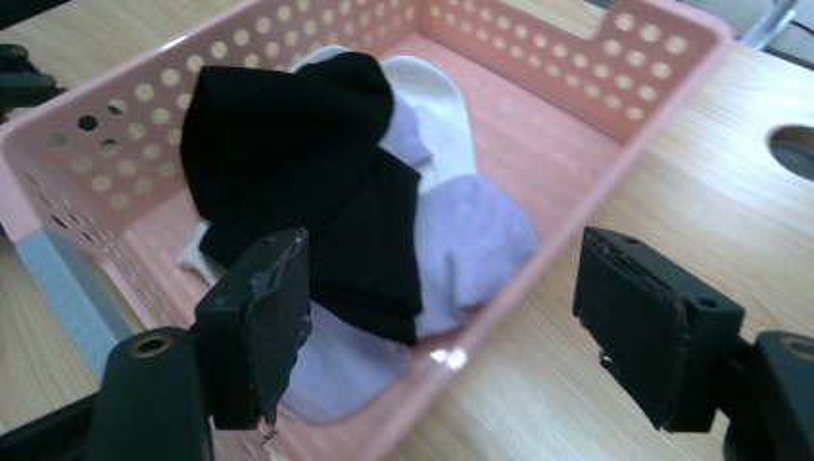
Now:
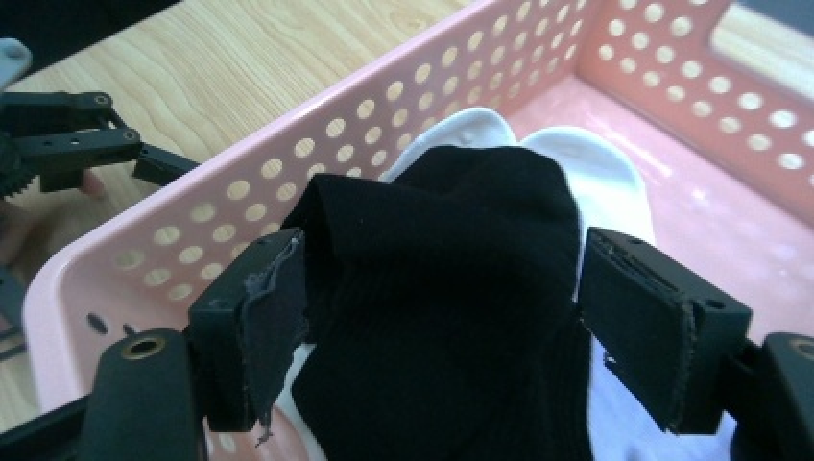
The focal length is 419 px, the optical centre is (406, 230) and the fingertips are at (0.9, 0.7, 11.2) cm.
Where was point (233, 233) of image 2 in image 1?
[143, 132]
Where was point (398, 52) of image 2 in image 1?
out of view
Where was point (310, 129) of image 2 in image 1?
[198, 48]
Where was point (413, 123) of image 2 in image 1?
[284, 56]
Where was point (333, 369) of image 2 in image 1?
[227, 223]
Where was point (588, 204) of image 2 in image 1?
[423, 112]
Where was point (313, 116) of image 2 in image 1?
[199, 36]
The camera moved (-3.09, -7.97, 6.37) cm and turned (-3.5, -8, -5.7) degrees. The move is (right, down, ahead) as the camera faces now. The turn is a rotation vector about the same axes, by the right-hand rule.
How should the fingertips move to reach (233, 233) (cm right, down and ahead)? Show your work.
Same point in image 1: (143, 132)
Lens distortion: small
Corrected for the turn = (143, 132) rotated by (3.5, 8, 5.7) degrees = (226, 91)
Disparity in y = 91 − 233 = -142 px
Pixels from centre = 91 − 230 = -139 px
Depth = (focal length × move down − pixels from centre × move ahead) / disparity = (419 × (-7.97) − (-139) × 6.37) / (-142) = (-3339.43 − (-885.43)) / (-142) = -2454 / (-142) = 17.3 cm
Right of the camera = (x − centre x) × depth / focal length = (233 − 406) × 17.3 / 419 = -7.1 cm
Down from the camera = (y − centre y) × depth / focal length = (233 − 230) × 17.3 / 419 = 0.1 cm
From the fingertips = (right, down, depth) − fingertips = (-7.1, 0.1, 17.3) − (0.9, 0.7, 11.2) = (-8.0, -0.6, 6.1) cm
Between the fingers? no
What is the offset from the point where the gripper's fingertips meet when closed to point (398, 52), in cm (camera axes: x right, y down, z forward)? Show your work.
Same point in image 1: out of view, so can't triangulate
Depth by eye ≈ 16.6 cm
Right of the camera = (x − centre x) × depth / focal length = (398 − 406) × 16.6 / 419 = -0.3 cm
Down from the camera = (y − centre y) × depth / focal length = (52 − 230) × 16.6 / 419 = -7.1 cm
From the fingertips = (right, down, depth) − fingertips = (-0.3, -7.1, 16.6) − (0.9, 0.7, 11.2) = (-1.2, -7.8, 5.4) cm
Between the fingers? no
